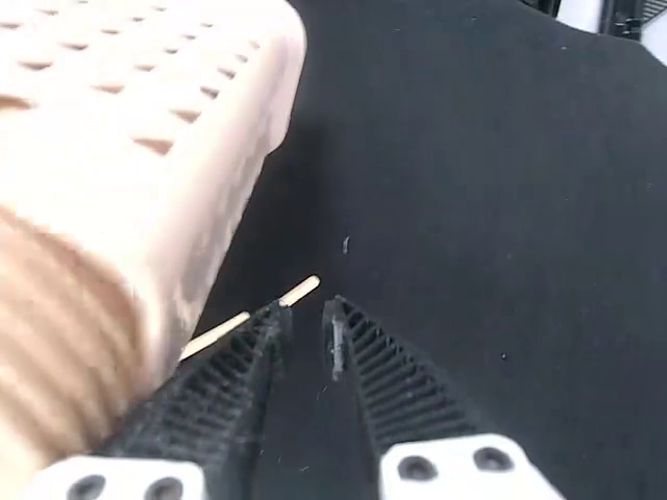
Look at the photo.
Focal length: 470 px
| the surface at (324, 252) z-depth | 23.0 cm. |
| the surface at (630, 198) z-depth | 25.4 cm. |
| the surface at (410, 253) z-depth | 23.5 cm. |
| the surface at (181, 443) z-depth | 8.4 cm. |
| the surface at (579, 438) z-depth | 23.5 cm. |
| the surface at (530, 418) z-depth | 23.3 cm. |
